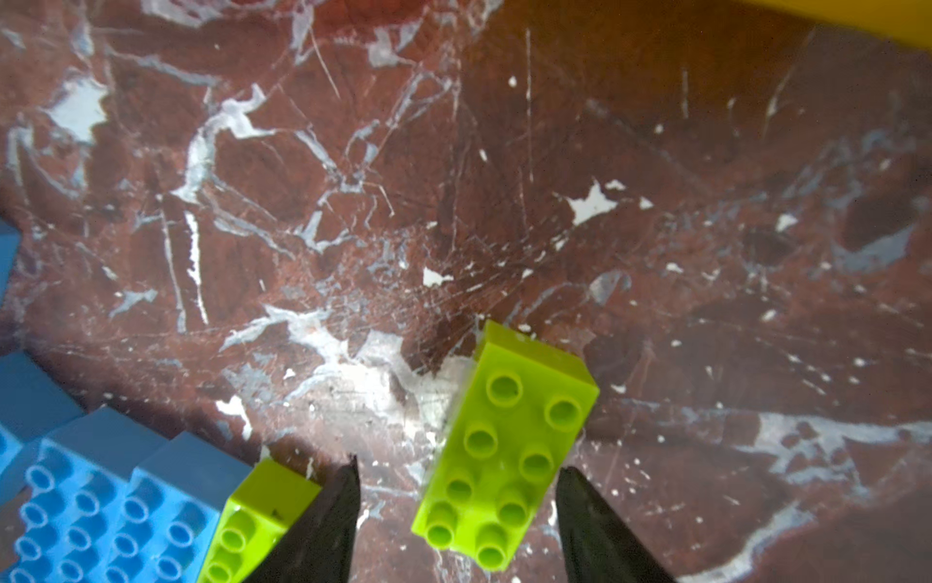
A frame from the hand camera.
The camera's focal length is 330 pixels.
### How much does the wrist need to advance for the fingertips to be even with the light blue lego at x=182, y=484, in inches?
Estimated 0.5 in.

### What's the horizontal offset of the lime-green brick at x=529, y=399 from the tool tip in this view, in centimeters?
Just about 2.1 cm to the right.

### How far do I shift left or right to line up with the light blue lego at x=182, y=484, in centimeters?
Probably 9.1 cm to the left.

